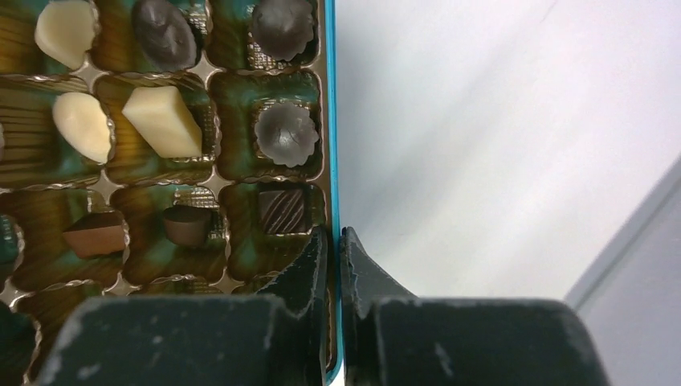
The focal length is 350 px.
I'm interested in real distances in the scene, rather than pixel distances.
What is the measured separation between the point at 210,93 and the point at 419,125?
0.425 ft

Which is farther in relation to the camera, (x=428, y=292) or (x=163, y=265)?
(x=428, y=292)

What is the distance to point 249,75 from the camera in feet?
0.538

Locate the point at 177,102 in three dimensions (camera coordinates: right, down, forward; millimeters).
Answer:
(-76, -43, 162)

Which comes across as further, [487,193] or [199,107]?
[487,193]

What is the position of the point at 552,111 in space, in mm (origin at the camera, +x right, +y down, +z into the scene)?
(152, -59, 245)

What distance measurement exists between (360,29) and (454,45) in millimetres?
63

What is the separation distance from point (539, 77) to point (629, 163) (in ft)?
0.356

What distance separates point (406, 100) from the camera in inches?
8.67

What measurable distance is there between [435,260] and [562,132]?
5.18 inches

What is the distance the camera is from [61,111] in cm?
15.9

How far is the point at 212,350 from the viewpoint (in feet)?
0.103

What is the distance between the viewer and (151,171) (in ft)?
0.581

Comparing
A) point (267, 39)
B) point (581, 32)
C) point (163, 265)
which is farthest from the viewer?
point (581, 32)

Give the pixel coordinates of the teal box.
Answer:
(331, 121)

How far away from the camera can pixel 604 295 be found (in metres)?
0.294

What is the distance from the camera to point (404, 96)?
21.9 cm

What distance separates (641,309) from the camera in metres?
0.305
